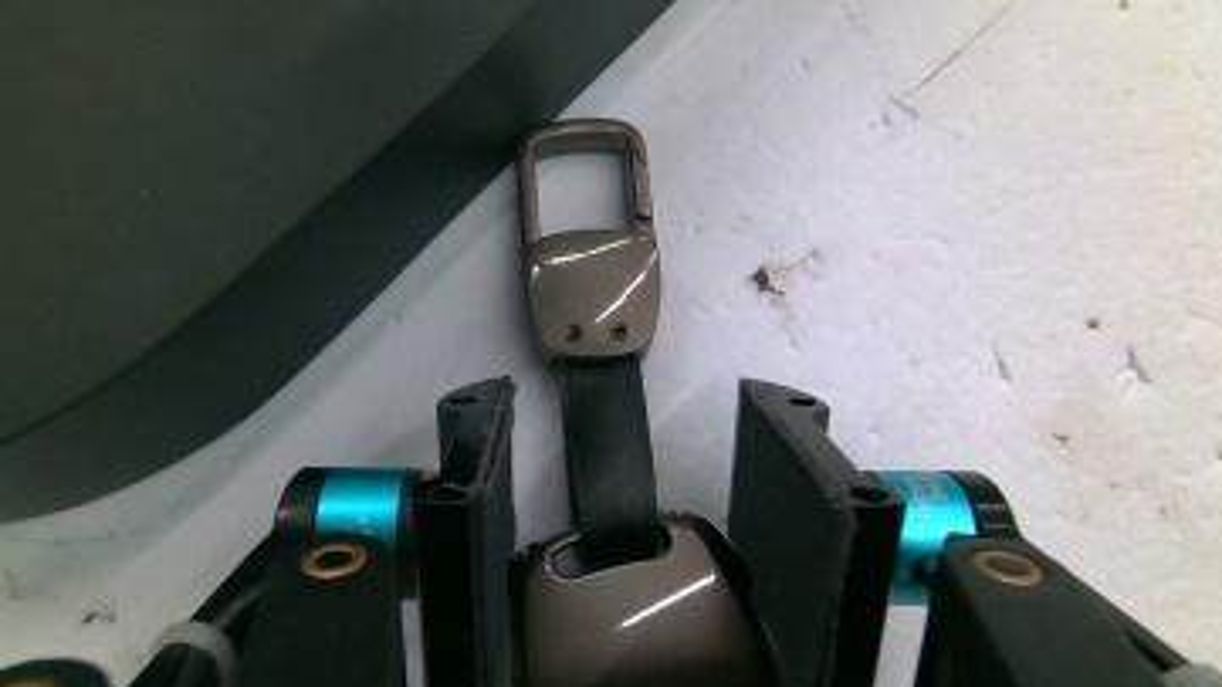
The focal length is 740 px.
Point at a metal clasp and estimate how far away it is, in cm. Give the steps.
Pixel: (594, 265)
Edge pixels: (527, 245), (652, 232)
Size in pixels = sqrt((652 - 527)**2 + (245 - 232)**2) = 126 px
Actual size ~ 1.9 cm
Distance = focal length * actual size / size in pixels = 740 * 1.9 / 126 = 11.2 cm
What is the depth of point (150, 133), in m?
0.13
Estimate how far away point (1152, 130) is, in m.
0.12
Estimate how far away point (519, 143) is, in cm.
12.0
